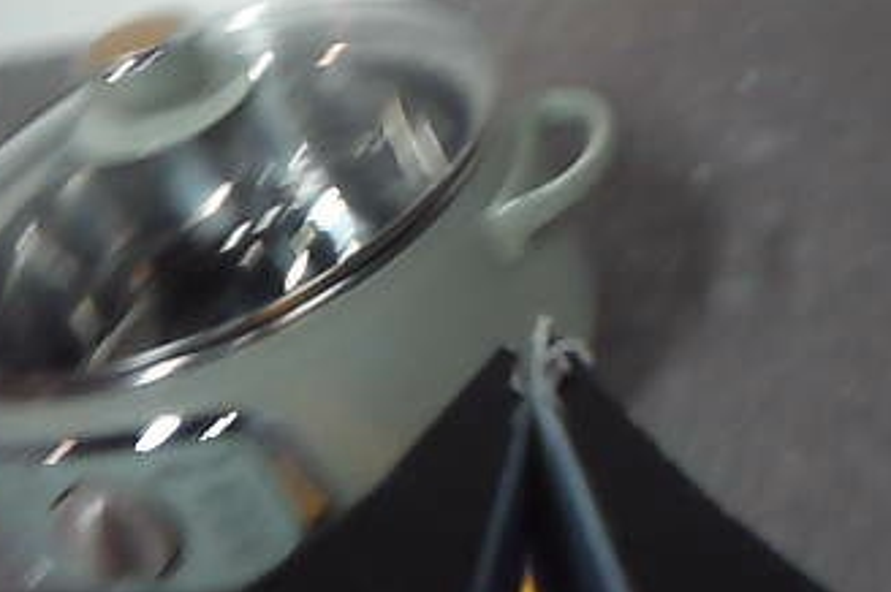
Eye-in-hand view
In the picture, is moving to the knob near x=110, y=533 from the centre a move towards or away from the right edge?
Away from.
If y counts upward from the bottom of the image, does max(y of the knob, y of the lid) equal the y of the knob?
No.
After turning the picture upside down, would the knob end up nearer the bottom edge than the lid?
No.
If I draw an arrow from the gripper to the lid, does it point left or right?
Left.
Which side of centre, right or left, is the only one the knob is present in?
Left.
